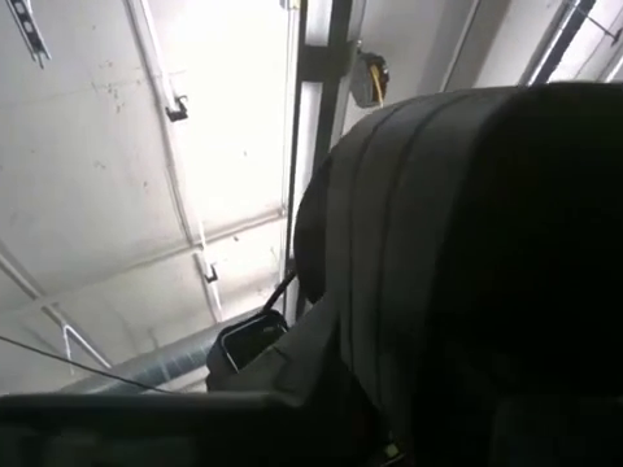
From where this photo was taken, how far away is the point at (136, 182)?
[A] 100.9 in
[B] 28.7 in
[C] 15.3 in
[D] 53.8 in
A
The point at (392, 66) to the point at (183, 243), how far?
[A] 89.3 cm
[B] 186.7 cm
B
